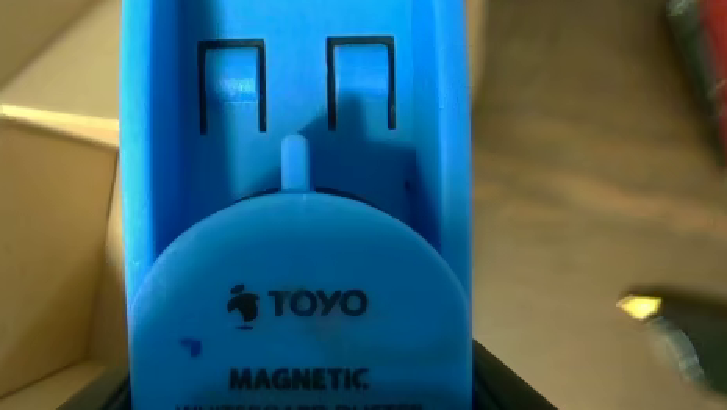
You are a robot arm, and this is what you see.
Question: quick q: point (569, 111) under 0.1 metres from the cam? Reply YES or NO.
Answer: NO

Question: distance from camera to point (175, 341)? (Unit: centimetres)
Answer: It's roughly 6.6 centimetres from the lens.

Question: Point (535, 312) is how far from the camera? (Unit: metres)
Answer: It's 0.273 metres away.

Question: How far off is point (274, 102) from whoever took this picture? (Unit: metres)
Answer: It's 0.083 metres away.

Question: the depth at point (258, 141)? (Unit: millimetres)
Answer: Around 83 millimetres.

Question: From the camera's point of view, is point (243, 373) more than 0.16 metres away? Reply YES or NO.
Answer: NO

